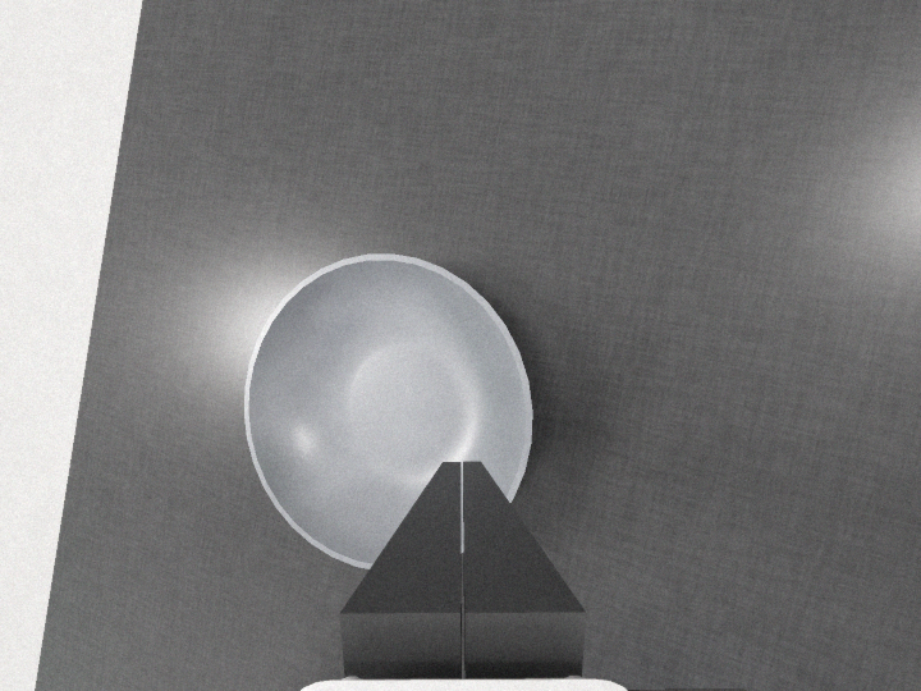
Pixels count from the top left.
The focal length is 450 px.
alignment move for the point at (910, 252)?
right: 0.185 m and up: 0.073 m

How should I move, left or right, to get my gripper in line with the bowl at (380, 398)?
left

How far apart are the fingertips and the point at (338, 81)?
0.238 m

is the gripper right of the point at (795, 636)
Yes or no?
no

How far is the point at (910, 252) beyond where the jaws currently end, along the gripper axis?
0.050 m

